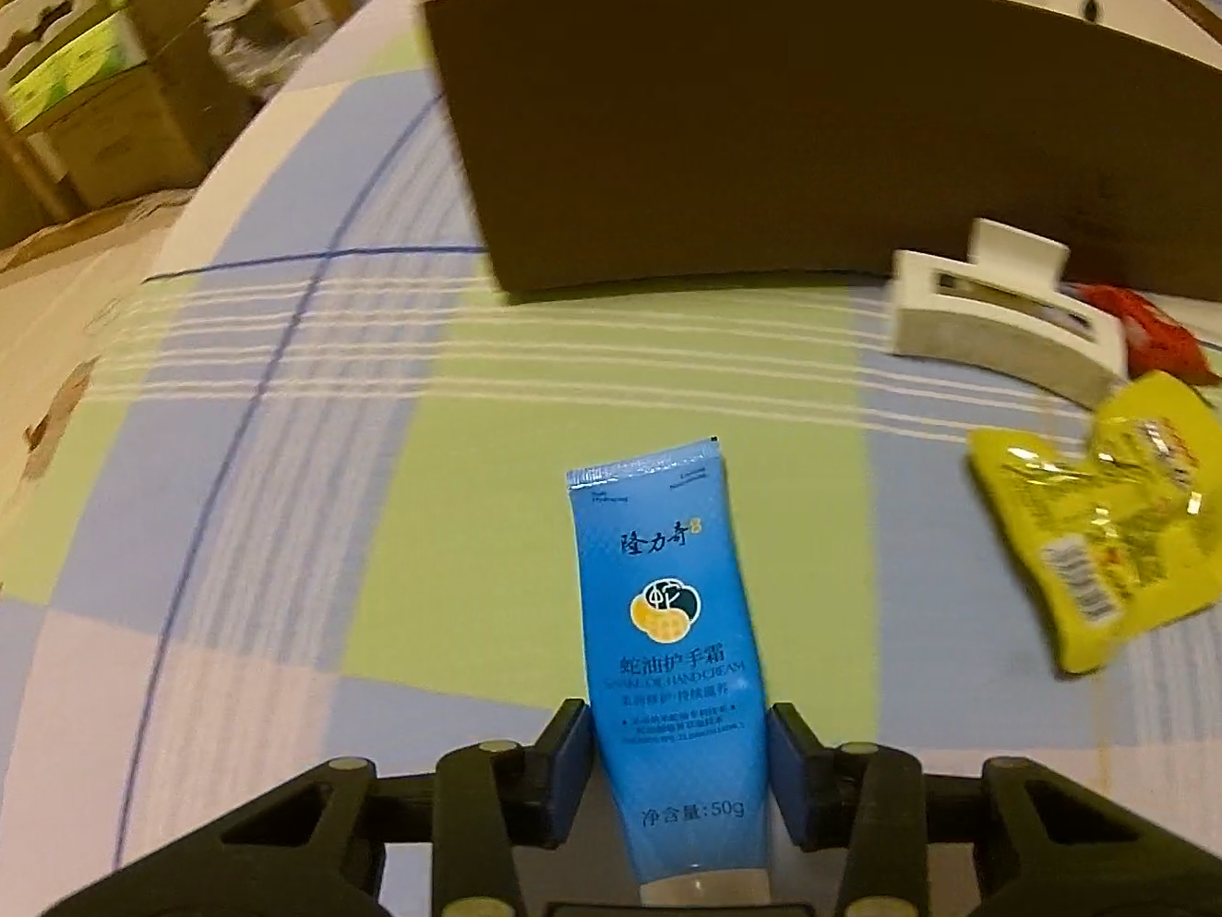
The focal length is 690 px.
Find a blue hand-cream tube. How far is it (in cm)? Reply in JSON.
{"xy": [669, 649], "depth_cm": 16.1}
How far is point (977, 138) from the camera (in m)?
0.178
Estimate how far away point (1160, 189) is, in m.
0.190
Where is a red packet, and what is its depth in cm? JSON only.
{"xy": [1152, 334], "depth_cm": 21.0}
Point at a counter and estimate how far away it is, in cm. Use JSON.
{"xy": [349, 427], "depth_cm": 21.6}
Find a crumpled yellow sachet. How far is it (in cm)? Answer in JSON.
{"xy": [1126, 539], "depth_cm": 18.0}
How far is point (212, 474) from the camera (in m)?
0.208
